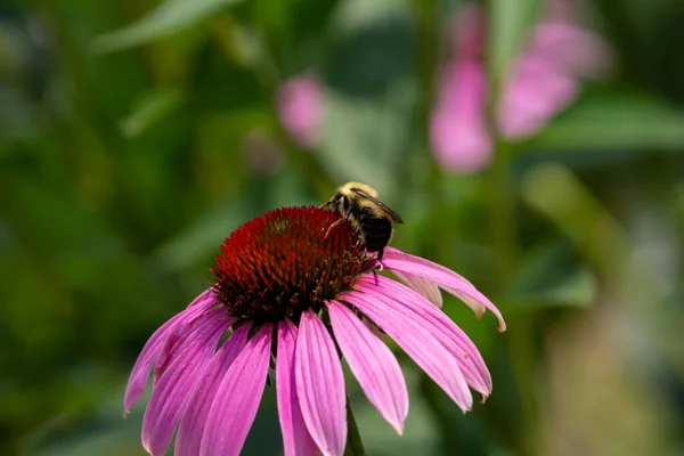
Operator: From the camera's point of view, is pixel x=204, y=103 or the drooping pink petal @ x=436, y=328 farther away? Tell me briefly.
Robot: Pixel x=204, y=103 is further away.
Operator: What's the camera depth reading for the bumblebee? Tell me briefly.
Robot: 31.1 cm or so.
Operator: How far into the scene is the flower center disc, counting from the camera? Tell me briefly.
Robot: I'd say 30.9 cm.
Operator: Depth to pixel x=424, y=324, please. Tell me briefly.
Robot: That's 28.7 cm.
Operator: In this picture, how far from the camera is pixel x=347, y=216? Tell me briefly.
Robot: That's 31.5 cm.
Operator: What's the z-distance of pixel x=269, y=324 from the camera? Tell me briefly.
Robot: The depth is 30.1 cm.
